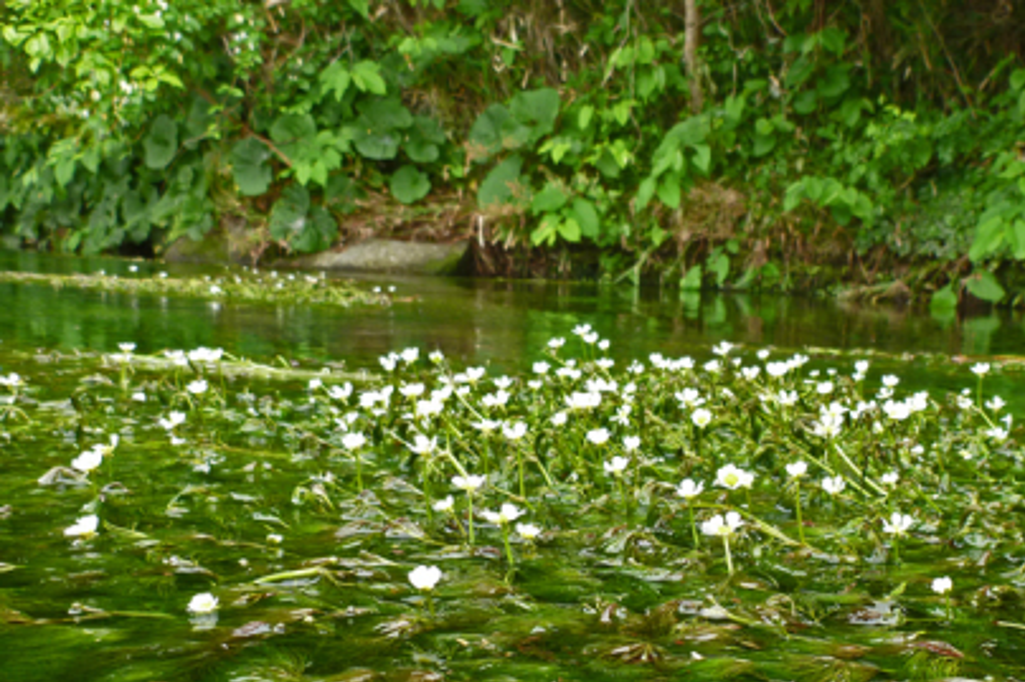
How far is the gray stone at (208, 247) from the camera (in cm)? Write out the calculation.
Endpoints: (164, 250), (259, 250)
Physical size ≈ 23.8 cm
Size in pixels = 259 − 164 = 95 px
Focal length ≈ 2330 px
Depth = focal length × physical size ÷ size in pixels = 2330 × 23.8 ÷ 95 = 583.7 cm
